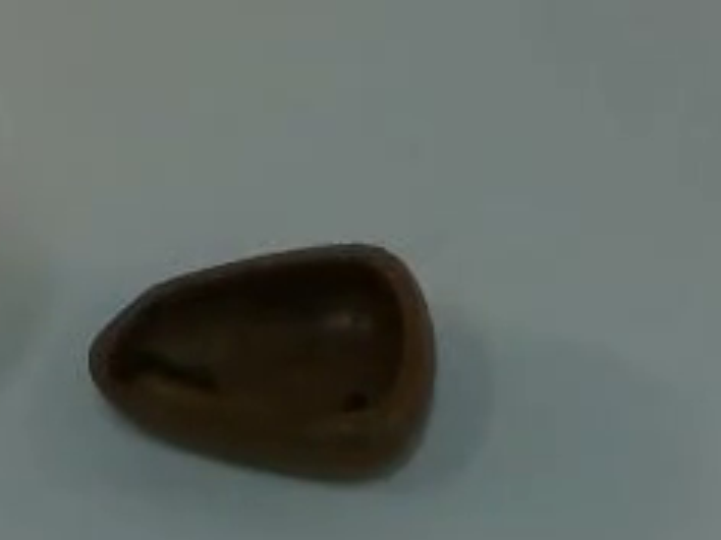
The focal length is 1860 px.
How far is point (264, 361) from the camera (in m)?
0.522
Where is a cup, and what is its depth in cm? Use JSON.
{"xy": [270, 361], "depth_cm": 52.2}
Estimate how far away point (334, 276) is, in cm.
52.1
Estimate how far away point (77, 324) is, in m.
0.543
